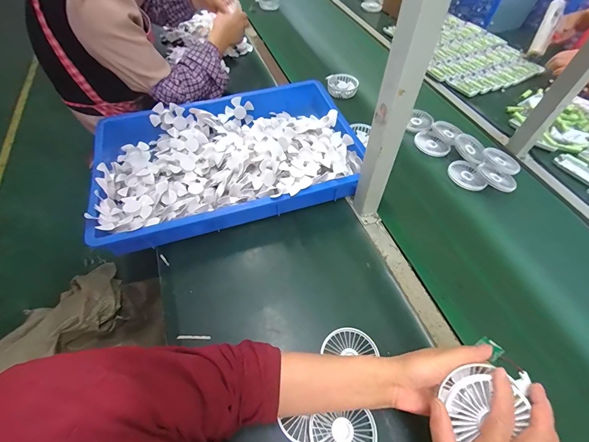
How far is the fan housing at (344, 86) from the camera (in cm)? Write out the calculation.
Edges: (326, 85), (359, 85)
True size ~ 9.7 cm
Apparent size = 359 - 326 = 33 px
Focal length ~ 300 px
Depth = focal length * true size / apparent size = 300 * 9.7 / 33 = 88.2 cm
